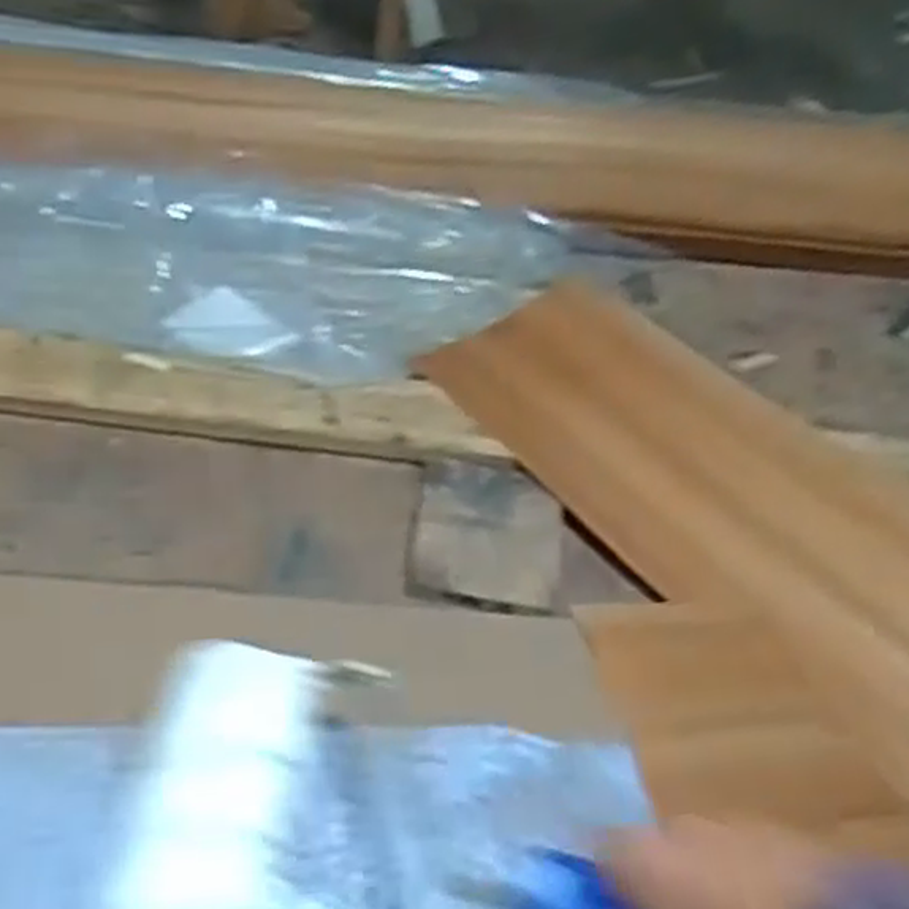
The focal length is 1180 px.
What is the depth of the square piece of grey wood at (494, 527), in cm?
81.1
